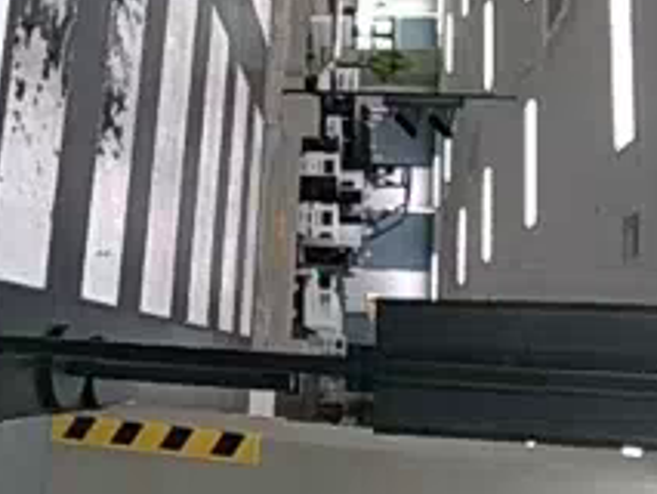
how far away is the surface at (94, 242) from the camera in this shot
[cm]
Around 273.9 cm.
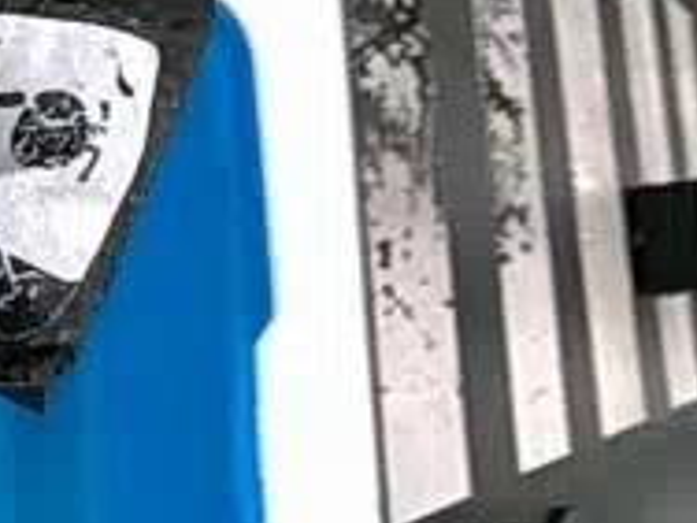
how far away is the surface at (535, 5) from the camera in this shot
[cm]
Around 307.4 cm.
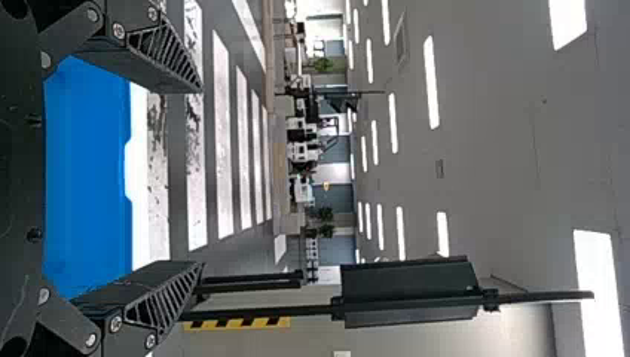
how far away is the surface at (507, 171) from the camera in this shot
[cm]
Around 281.5 cm.
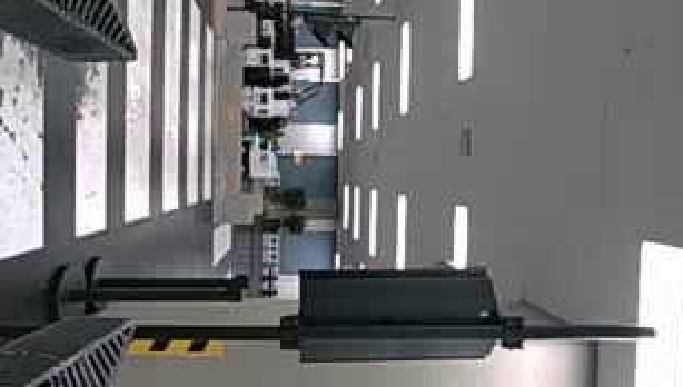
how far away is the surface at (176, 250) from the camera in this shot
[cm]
Around 462.2 cm.
